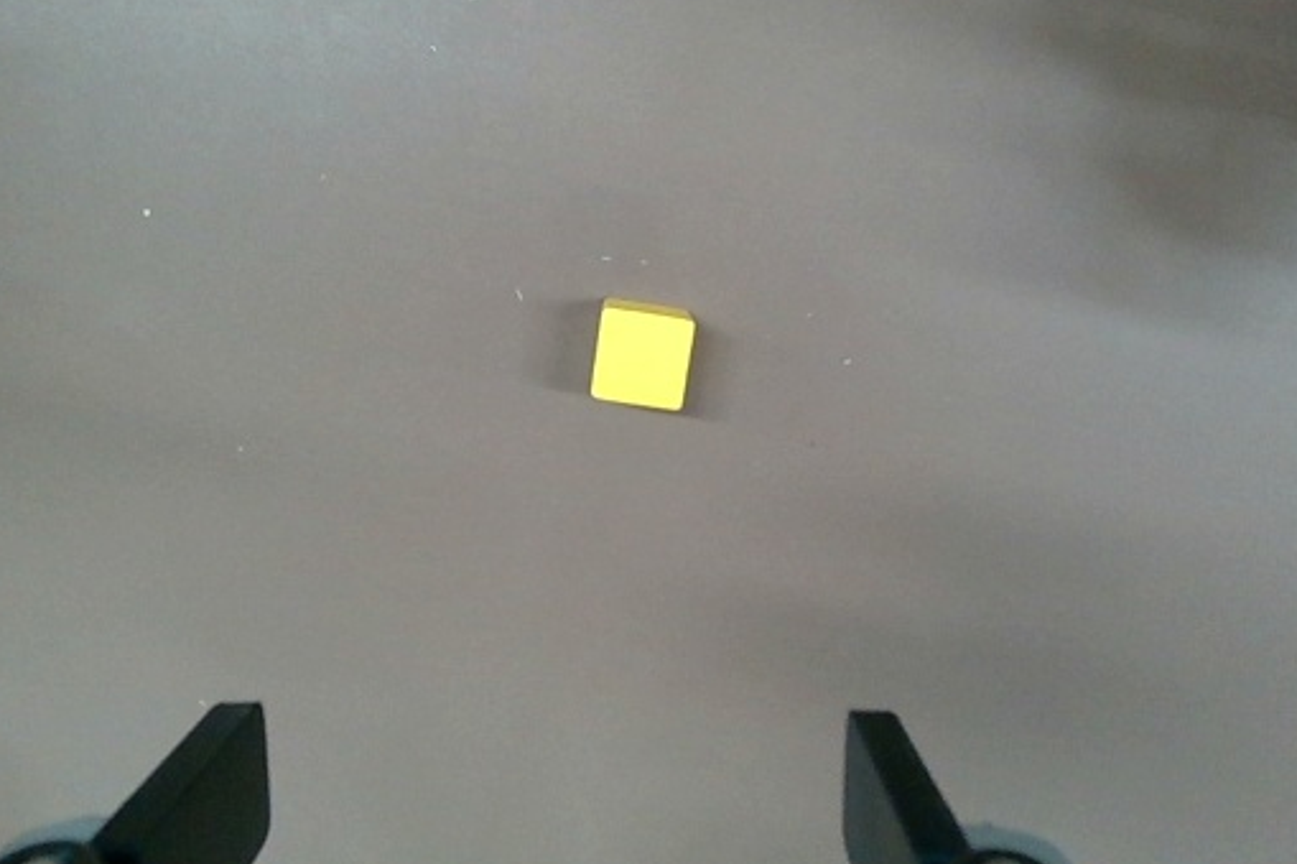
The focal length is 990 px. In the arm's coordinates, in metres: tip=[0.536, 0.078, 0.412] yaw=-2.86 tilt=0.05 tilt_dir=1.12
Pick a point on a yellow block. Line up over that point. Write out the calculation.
Yellow block: at (643, 340)
Spot straight below the gripper: (627, 383)
Gap right in the picture ≈ 0.009 m
Gap up in the picture ≈ 0.022 m
Picture right, in the arm's axes = (cos(yaw), sin(yaw)) = (cos(-2.86), sin(-2.86)) = (-0.961, -0.278)
Picture up, in the arm's axes = (-sin(yaw), cos(yaw)) = (0.278, -0.961)
Move = gap right × picture right + gap up × picture up = 0.009 × (-0.961, -0.278) + 0.022 × (0.278, -0.961) = (-0.003, -0.024) m
New position = tip + move = (0.536, 0.078) + (-0.003, -0.024) = (0.533, 0.054) m
Distance to move = √((-0.003)² + (-0.024)²) = 0.024 m
Lined up before the move (within 0.02 m)? 0.024 ≥ 0.02, so no
